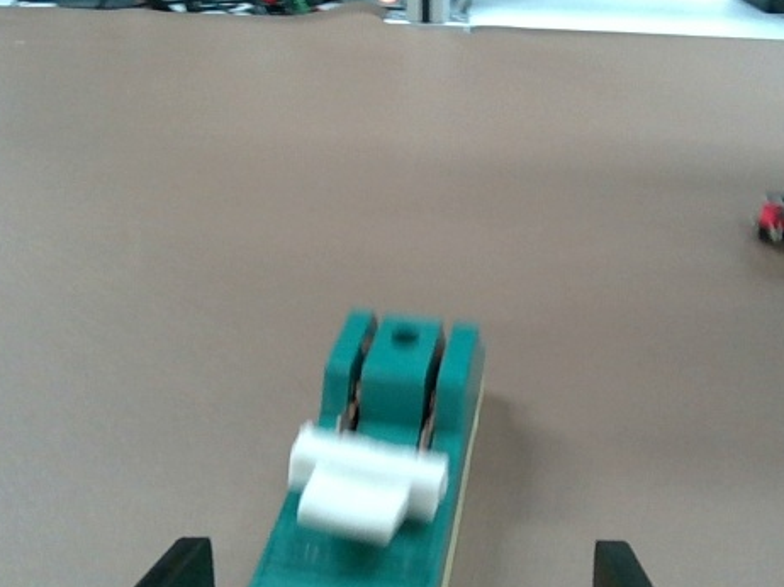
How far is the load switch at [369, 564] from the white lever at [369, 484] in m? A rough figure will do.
0.02 m.
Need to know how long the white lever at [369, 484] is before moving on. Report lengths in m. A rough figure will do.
0.04 m.
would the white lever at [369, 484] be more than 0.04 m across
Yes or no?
No.
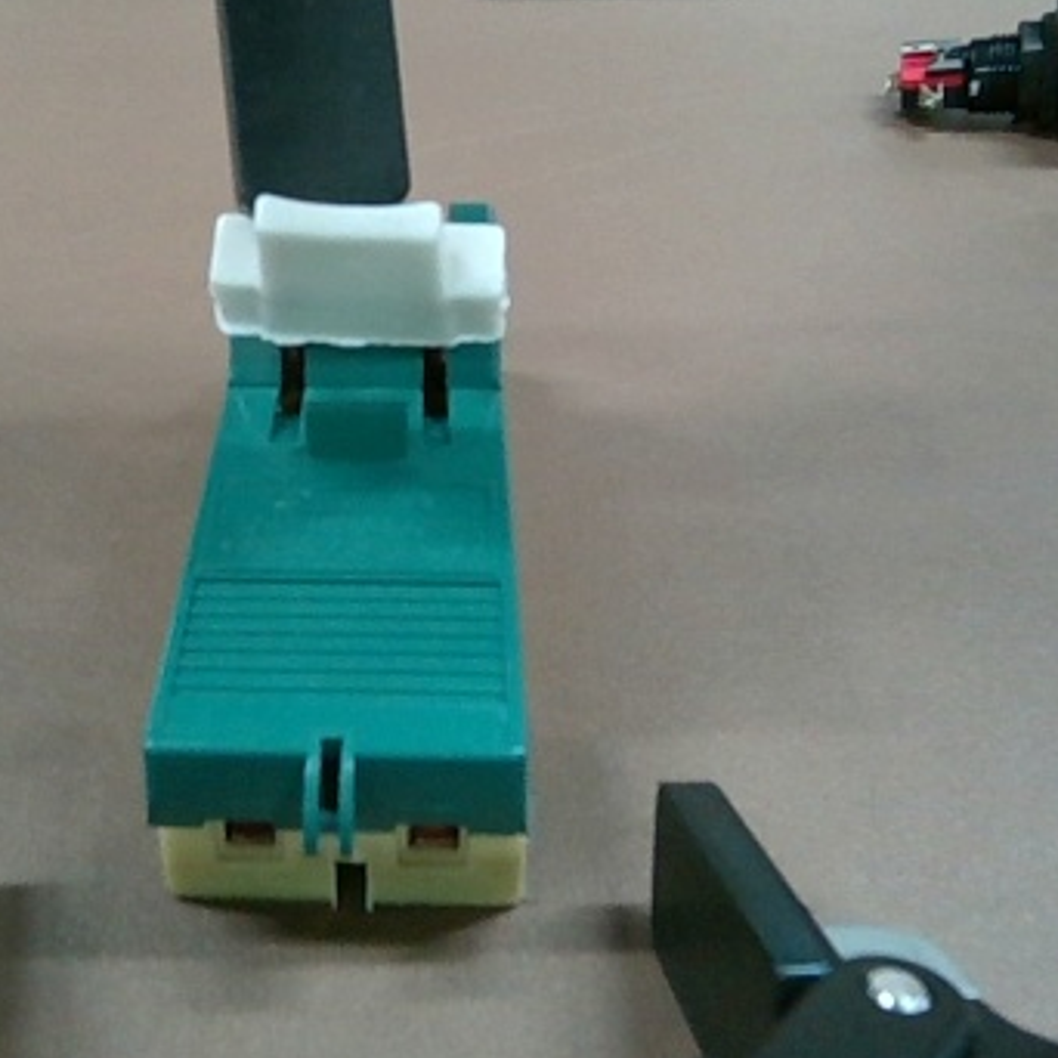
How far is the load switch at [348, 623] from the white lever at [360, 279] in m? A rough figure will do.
0.05 m.
